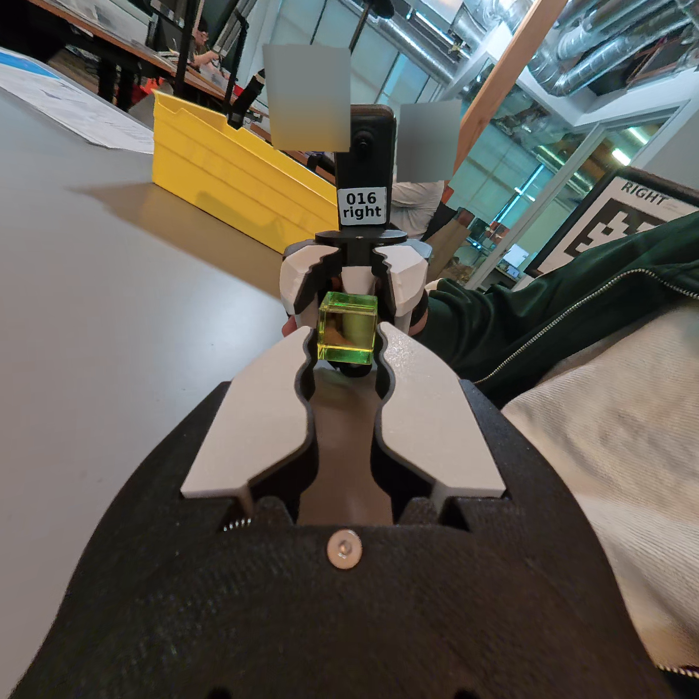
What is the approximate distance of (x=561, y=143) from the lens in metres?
4.230

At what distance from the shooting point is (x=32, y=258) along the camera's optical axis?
0.202 meters

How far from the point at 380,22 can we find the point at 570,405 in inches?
279.62

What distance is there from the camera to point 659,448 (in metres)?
0.205

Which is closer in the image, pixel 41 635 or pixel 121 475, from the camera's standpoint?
pixel 41 635

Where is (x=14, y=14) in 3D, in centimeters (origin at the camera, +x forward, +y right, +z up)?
(148.1, -169.4, 169.4)

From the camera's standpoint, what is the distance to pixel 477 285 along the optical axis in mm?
3948

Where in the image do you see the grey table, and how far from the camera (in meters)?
(94, 302), 0.200 meters

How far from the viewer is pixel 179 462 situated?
0.225 feet

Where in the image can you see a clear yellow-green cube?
[346,332]

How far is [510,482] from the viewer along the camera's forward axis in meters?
0.064

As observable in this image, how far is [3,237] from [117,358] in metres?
0.130

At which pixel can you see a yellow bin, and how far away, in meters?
(234, 181), 0.387 meters

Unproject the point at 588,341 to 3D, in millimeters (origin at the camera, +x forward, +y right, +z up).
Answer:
(285, 232, 8)

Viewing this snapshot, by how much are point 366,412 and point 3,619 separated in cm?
21.2

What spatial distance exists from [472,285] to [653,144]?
77.56 inches

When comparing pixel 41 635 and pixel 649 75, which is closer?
pixel 41 635

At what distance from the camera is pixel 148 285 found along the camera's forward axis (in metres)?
0.242

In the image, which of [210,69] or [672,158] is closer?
[672,158]

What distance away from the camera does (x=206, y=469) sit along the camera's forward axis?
6.7 centimetres
